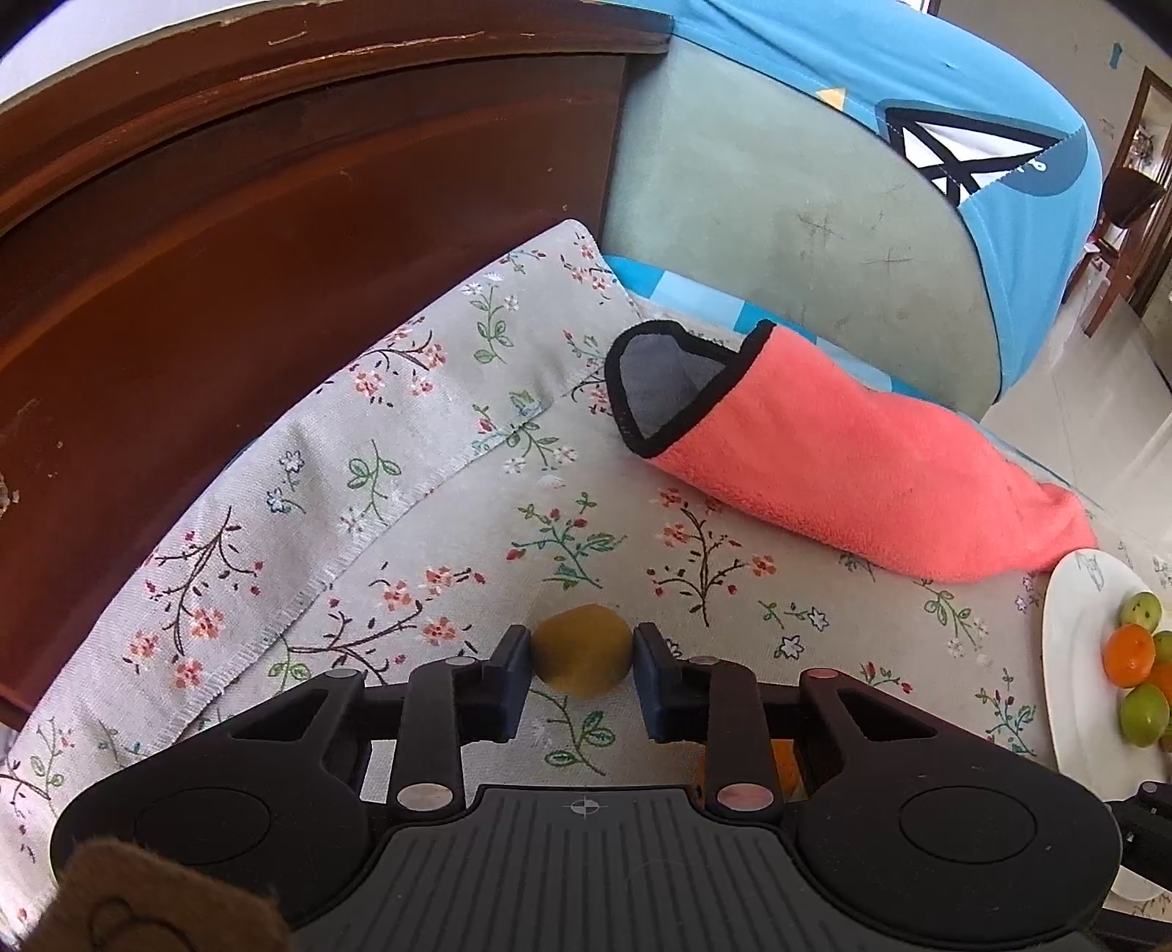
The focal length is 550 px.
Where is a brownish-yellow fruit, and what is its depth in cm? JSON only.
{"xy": [579, 649], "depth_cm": 13.9}
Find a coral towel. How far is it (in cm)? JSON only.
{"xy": [893, 480], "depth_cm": 20.9}
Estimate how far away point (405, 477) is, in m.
0.20
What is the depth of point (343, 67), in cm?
11.1
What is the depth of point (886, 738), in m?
0.07
